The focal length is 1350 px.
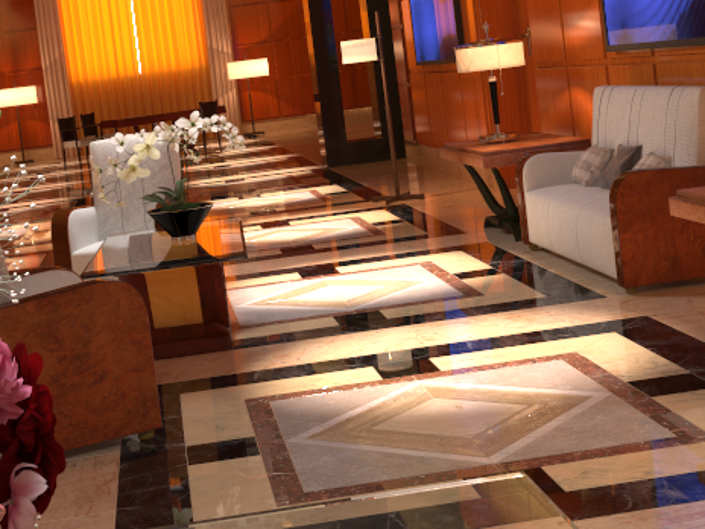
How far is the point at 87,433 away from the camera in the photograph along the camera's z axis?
4723mm

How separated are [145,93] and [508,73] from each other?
16593 millimetres

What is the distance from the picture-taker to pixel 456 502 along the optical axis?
160cm

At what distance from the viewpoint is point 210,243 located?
6.30 m

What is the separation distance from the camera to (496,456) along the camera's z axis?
4.26 meters

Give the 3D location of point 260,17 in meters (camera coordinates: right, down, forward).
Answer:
(-1.89, -5.08, 27.39)

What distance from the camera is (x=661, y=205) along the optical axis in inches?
254

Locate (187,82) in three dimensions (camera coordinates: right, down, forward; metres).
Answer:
(-3.38, -3.71, 27.25)

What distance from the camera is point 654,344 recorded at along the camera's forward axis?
5491mm

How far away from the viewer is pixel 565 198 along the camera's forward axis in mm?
7423

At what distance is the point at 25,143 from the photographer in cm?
2702

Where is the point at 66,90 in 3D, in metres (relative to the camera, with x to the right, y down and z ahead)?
(-5.81, -3.51, 26.86)

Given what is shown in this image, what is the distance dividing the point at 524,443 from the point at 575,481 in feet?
1.39

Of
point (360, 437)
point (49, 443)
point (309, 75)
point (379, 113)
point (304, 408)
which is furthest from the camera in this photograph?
point (309, 75)

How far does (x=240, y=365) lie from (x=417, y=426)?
1441 mm

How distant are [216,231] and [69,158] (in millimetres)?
20156

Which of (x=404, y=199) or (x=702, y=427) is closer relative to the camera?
(x=702, y=427)

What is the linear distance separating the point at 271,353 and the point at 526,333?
1141mm

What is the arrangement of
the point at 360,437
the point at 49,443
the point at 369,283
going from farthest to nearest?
the point at 369,283, the point at 360,437, the point at 49,443

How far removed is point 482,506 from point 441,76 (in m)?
11.8

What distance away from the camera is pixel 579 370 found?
5.21 metres

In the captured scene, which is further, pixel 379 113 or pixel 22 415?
pixel 379 113

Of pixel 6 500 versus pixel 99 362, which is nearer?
pixel 6 500
